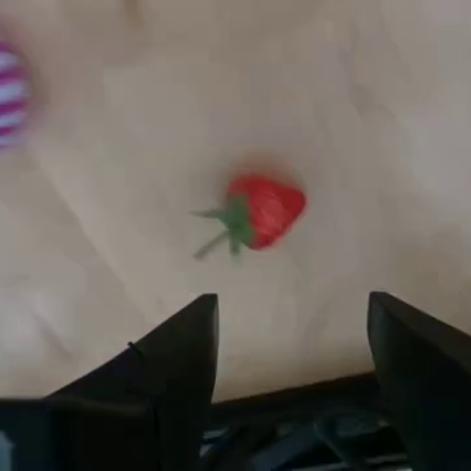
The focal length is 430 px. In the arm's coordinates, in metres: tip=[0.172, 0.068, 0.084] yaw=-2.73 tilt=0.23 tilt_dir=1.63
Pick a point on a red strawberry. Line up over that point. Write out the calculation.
Red strawberry: pixel (259, 211)
Going straight down, the gripper lands at: (292, 162)
Gap right in the picture: about -0.012 m
Gap up in the picture: about -0.011 m
Picture right, in the arm's axes = (cos(yaw), sin(yaw)) = (cos(-2.73), sin(-2.73)) = (-0.916, -0.400)
Picture up, in the arm's axes = (-sin(yaw), cos(yaw)) = (0.400, -0.916)
Move = gap right * picture right + gap up * picture up = -0.012 * (-0.916, -0.400) + (-0.011) * (0.400, -0.916) = (0.007, 0.015) m
Target = tip + move = (0.172, 0.068) + (0.007, 0.015) = (0.179, 0.083) m
Length of the move = sqrt(0.007^2 + 0.015^2) = 0.017 m
Already lined up (within 0.02 m)? 0.017 < 0.02, so yes
